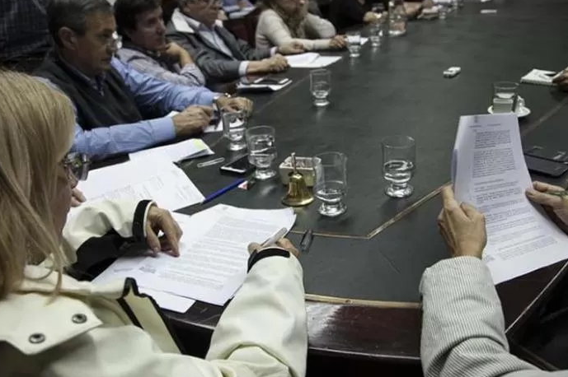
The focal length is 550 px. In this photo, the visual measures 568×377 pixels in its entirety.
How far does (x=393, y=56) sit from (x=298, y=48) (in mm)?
587

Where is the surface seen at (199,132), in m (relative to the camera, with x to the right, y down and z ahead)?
(-0.31, -0.20, 2.01)

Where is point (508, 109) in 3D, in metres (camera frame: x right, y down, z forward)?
(0.78, -0.28, 1.93)

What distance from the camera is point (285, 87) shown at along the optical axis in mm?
2546

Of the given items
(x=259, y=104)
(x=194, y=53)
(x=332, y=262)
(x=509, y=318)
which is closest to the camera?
(x=509, y=318)

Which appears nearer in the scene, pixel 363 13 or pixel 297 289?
pixel 297 289

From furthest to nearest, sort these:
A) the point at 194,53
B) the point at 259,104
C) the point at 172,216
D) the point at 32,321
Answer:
the point at 194,53 → the point at 259,104 → the point at 172,216 → the point at 32,321

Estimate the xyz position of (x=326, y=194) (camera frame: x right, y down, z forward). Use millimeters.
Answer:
(105, 15, 1359)

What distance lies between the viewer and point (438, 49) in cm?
312

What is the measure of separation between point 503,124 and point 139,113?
166 centimetres

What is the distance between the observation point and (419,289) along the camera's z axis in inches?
40.2

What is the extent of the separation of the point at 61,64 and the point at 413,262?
156 centimetres

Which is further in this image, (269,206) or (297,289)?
(269,206)

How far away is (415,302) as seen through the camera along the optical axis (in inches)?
39.5

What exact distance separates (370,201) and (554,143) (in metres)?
0.67

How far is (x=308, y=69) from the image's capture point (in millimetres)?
2881

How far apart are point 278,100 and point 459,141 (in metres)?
1.32

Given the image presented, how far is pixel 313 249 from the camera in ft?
3.92

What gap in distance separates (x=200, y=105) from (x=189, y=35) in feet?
3.76

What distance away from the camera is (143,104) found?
8.10ft

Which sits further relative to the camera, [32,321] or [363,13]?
[363,13]

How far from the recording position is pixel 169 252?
1.21 metres

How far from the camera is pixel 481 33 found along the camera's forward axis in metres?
3.51
